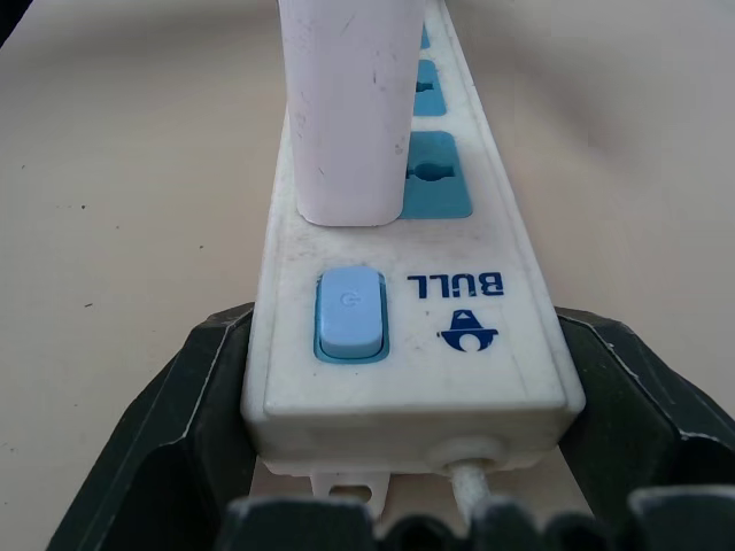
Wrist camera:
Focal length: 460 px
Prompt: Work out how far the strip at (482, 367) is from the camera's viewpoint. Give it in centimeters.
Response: The depth is 7.4 centimeters.

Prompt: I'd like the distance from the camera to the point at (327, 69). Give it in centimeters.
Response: Maybe 7.2 centimeters.

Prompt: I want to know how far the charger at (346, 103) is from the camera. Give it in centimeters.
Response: It's about 7.5 centimeters away.

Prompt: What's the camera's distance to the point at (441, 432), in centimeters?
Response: It's 7.4 centimeters away.

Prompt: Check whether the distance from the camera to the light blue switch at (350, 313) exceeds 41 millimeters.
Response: yes

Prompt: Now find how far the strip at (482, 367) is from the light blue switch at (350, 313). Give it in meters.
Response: About 0.023 meters.

